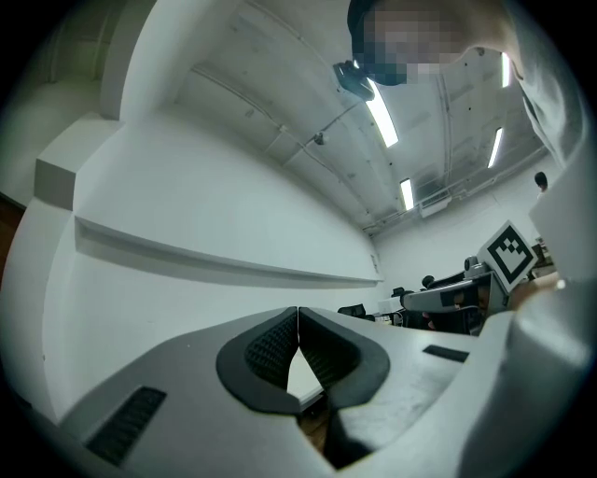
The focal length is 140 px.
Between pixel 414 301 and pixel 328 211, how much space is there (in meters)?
2.615

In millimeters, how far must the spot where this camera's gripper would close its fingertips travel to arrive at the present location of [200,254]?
955

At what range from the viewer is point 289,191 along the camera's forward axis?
188.1cm

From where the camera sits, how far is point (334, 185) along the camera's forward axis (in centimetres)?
260.7

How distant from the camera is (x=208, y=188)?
0.987 m

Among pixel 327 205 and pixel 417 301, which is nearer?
pixel 417 301

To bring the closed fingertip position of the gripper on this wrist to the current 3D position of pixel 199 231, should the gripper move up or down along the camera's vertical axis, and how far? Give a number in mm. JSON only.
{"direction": "up", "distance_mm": 95}

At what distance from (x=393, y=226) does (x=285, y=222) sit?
176.78 inches

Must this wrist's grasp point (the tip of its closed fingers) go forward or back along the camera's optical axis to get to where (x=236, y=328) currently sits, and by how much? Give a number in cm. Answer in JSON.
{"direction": "back", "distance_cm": 3.8}

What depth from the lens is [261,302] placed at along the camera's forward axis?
1.125m

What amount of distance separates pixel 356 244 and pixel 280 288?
2.415m

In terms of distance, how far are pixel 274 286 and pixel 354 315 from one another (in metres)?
1.036

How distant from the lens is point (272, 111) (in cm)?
148.6

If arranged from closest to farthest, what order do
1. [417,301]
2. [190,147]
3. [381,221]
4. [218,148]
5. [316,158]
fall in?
[417,301] < [190,147] < [218,148] < [316,158] < [381,221]

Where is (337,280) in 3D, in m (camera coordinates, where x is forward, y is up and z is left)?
(2.167, -0.678, -0.625)

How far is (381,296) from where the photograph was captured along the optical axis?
368.9cm

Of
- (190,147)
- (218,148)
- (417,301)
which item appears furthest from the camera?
(218,148)

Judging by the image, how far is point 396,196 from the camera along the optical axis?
10.808 feet

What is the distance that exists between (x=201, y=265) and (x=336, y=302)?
1.776 m

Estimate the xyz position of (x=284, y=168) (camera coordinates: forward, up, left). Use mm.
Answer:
(2053, 1085, 220)

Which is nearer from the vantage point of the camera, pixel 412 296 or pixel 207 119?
pixel 412 296

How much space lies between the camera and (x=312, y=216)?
2070mm

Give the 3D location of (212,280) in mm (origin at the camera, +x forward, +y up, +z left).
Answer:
(906, -306, 621)

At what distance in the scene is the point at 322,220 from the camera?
2261 mm

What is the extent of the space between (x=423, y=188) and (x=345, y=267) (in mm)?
3489

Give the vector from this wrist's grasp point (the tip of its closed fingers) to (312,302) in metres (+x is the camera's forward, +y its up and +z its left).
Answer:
(1.463, -0.699, -0.166)

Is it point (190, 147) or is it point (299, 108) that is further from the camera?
point (299, 108)
